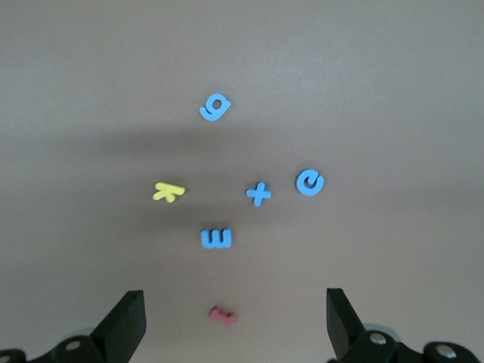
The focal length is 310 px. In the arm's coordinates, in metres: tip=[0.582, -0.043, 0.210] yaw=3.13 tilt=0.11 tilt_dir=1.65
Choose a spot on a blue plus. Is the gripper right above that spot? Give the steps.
Blue plus: pixel (259, 194)
Spot straight below the gripper: (243, 192)
Error right in the picture ≈ 0.020 m
Error up in the picture ≈ -0.002 m
Picture right, in the arm's axes = (cos(yaw), sin(yaw)) = (cos(3.13), sin(3.13)) = (-1.000, 0.012)
Picture up, in the arm's axes = (-sin(yaw), cos(yaw)) = (-0.012, -1.000)
Move = error right · picture right + error up · picture up = 0.020 · (-1.000, 0.012) + (-0.002) · (-0.012, -1.000) = (-0.020, 0.002) m
Goal = tip + move = (0.582, -0.043) + (-0.020, 0.002) = (0.562, -0.041) m
Distance to move = √((-0.020)² + 0.002²) = 0.02010 m
Lined up (within 0.02 m)? 0.02010 ≥ 0.02, so no
